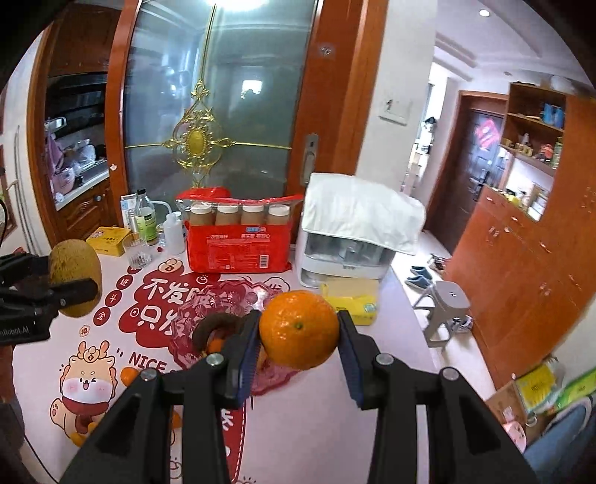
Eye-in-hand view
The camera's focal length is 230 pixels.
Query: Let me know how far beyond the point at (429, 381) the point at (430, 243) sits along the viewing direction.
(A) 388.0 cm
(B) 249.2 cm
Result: (B) 249.2 cm
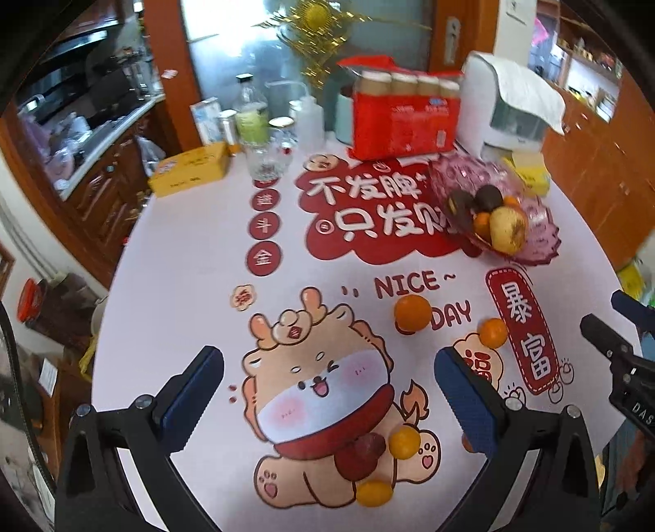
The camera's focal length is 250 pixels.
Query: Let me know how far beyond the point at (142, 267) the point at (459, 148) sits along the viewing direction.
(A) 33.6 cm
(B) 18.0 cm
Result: (B) 18.0 cm
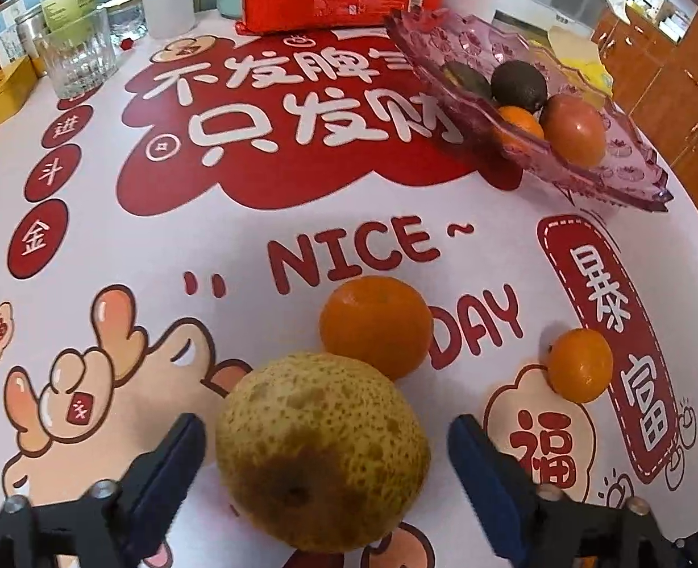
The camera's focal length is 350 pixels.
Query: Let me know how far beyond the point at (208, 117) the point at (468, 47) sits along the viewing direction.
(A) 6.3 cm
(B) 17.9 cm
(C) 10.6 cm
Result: (A) 6.3 cm
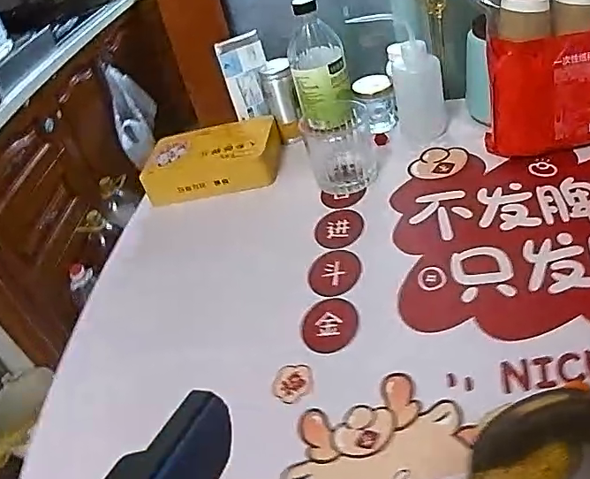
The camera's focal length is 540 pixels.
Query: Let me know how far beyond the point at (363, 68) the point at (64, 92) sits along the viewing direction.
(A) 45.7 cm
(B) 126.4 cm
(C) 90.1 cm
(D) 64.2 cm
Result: (C) 90.1 cm
